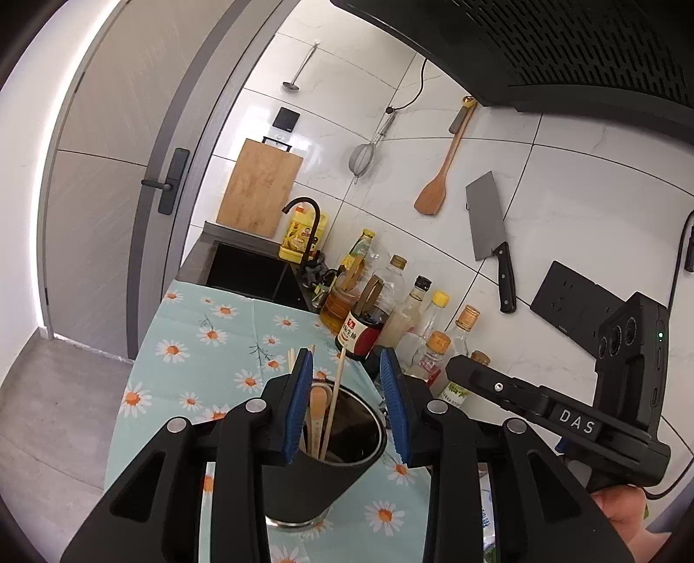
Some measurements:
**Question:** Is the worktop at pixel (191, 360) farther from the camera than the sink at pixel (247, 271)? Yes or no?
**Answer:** No.

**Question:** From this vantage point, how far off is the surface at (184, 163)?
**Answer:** 82.4 cm.

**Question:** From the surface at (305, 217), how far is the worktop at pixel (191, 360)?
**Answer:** 78.2 cm.

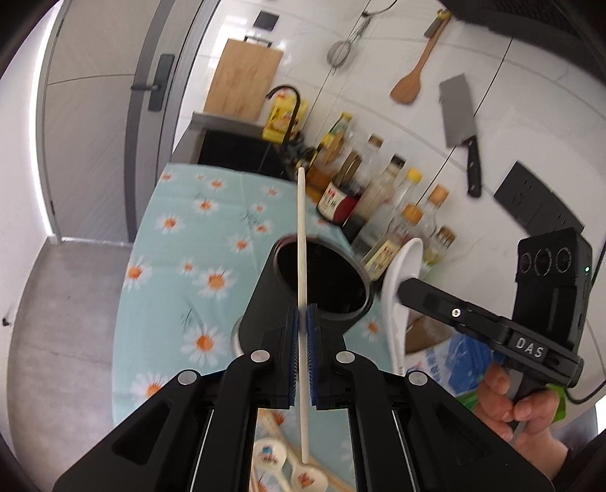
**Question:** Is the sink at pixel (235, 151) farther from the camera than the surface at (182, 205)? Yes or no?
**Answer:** Yes.

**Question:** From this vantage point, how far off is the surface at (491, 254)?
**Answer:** 31.3 cm.

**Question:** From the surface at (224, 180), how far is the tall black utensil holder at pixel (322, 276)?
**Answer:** 43.5 cm.

